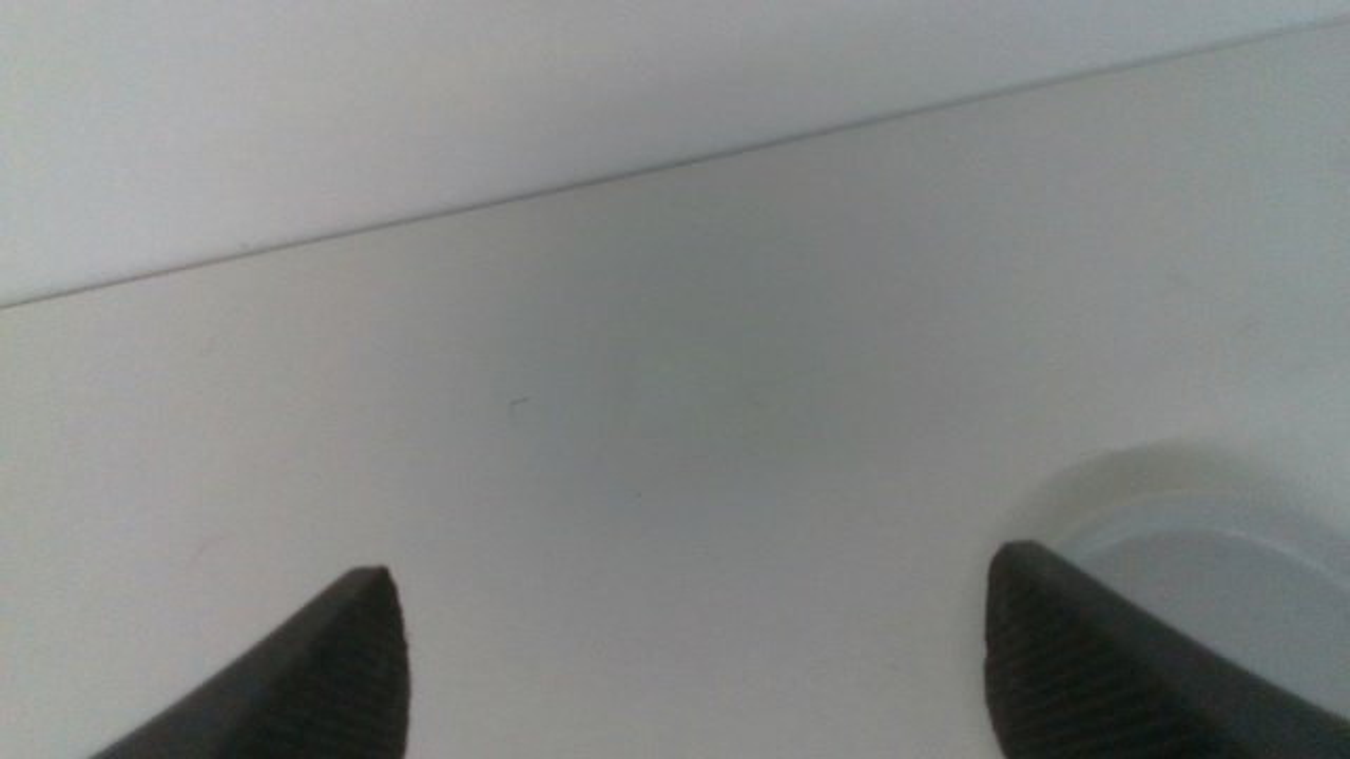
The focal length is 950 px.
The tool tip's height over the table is 30 centimetres.
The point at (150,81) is 12 centimetres above the table.
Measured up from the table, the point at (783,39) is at 9 centimetres.
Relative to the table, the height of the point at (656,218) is 0 centimetres.
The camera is 42 centimetres above the table.
